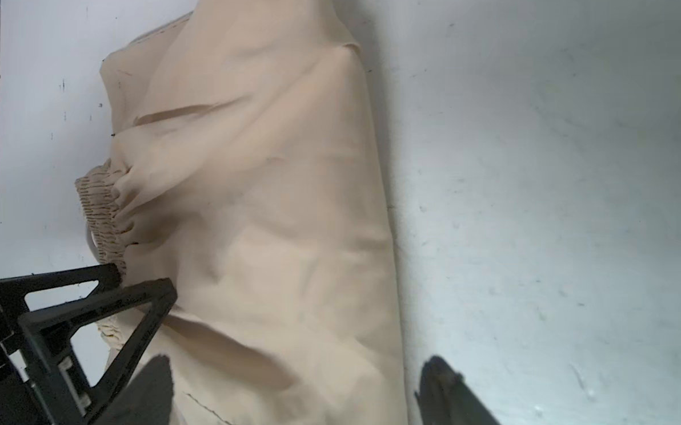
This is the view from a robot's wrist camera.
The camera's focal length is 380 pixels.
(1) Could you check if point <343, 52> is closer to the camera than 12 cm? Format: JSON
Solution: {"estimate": false}
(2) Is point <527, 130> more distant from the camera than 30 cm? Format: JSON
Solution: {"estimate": false}
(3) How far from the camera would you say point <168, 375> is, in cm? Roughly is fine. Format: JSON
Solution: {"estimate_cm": 9}
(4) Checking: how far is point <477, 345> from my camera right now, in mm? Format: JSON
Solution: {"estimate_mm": 195}
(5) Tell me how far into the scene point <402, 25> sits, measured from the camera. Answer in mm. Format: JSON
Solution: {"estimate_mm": 201}
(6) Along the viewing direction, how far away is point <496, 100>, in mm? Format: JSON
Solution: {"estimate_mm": 182}
